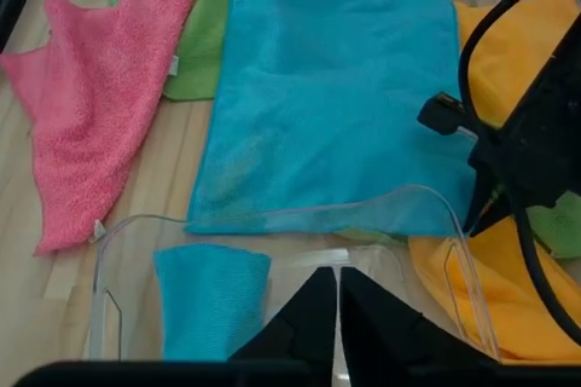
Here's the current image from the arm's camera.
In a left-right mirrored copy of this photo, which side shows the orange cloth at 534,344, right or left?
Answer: left
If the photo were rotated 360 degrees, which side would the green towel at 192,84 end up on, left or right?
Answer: left
